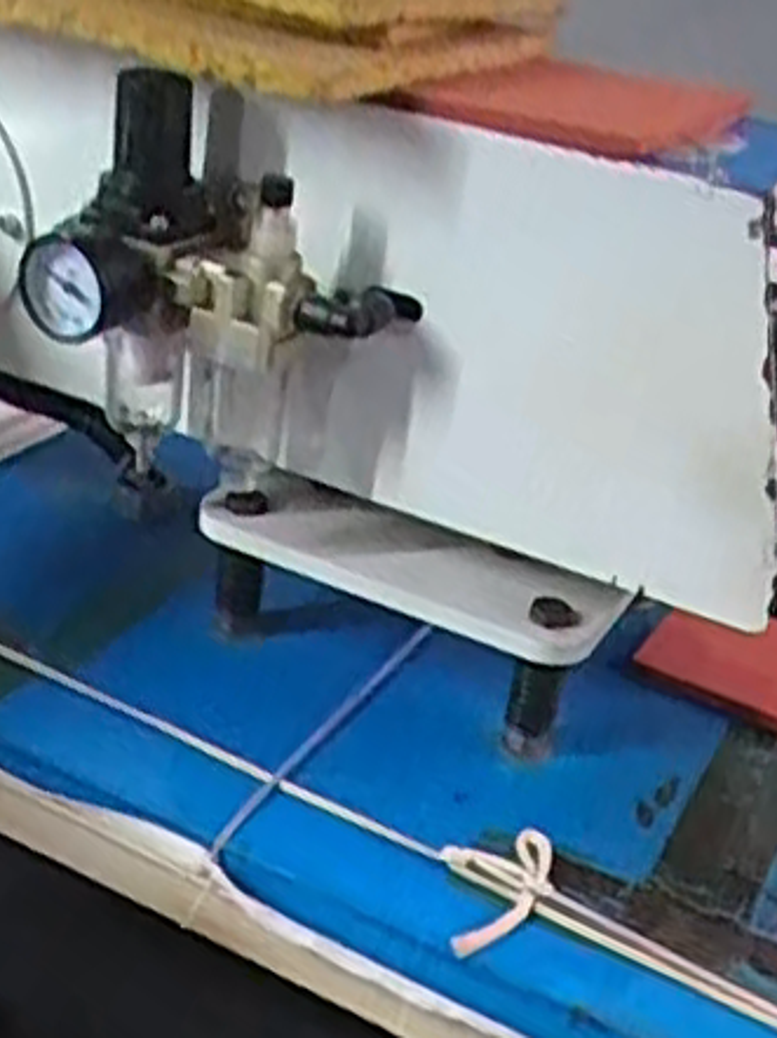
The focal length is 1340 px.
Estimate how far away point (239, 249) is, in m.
0.48
